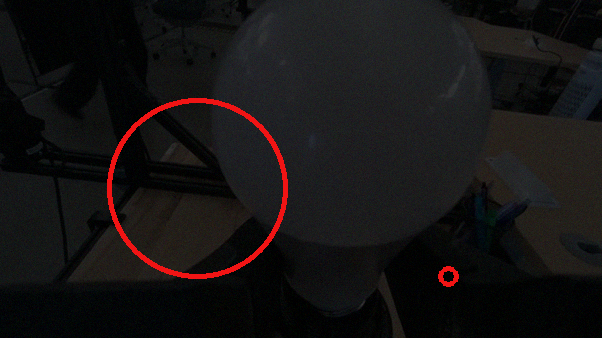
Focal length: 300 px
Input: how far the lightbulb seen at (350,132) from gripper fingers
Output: ~63 mm.
